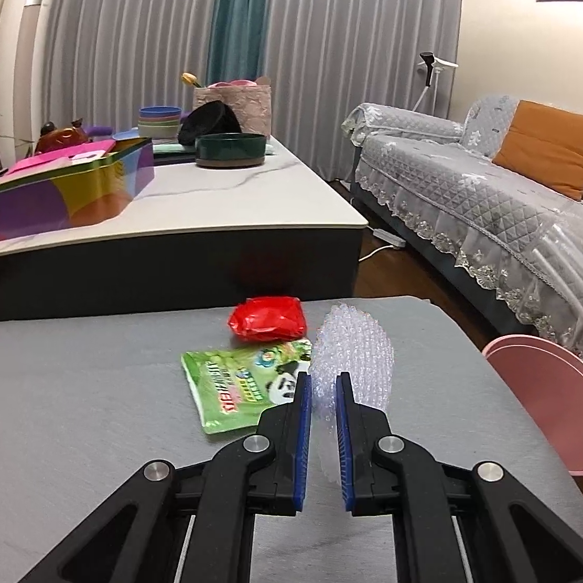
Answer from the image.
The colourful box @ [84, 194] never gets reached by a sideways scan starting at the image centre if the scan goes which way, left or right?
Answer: right
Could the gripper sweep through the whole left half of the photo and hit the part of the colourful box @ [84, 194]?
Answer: yes
